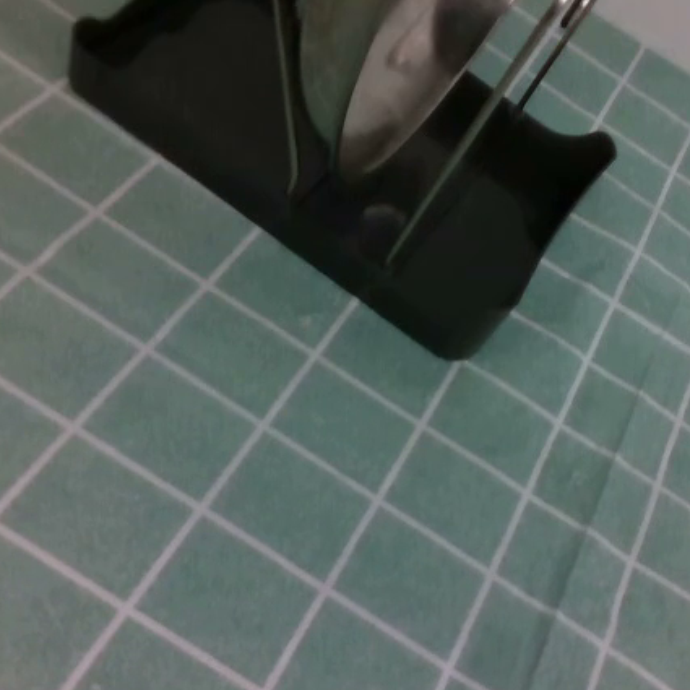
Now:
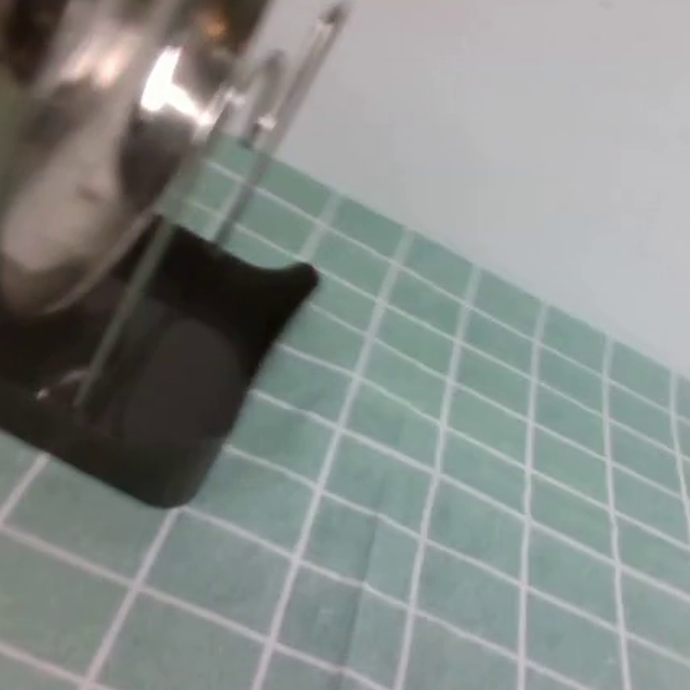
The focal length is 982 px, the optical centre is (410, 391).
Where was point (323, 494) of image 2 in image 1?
[590, 366]
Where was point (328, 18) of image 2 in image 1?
out of view
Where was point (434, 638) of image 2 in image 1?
[674, 517]
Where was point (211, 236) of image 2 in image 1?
[517, 97]
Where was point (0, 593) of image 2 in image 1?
[315, 415]
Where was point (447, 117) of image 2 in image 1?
out of view
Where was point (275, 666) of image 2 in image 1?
[528, 514]
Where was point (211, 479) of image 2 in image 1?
[492, 339]
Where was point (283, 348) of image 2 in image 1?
[573, 217]
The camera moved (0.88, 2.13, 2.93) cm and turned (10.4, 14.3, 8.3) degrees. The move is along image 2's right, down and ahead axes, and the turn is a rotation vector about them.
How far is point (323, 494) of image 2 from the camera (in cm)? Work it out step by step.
In image 1: (590, 366)
Lens distortion: small
With the camera's turn undone = (590, 366) rotated by (-10.4, -14.3, -8.3) degrees = (351, 537)
Shift in y = 537 − 494 = 43 px
Pixels from centre = 537 − 391 = 146 px
Depth = (focal length × move down − pixels from centre × move ahead) ÷ shift = (982 × 2.13 − 146 × 2.93) ÷ 43 = (2091.66 − 427.78) ÷ 43 = 1663.88 ÷ 43 = 38.7 cm
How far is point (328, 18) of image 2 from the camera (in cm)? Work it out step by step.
In image 1: out of view, so can't triangulate
Estimated depth ≈ 51.9 cm
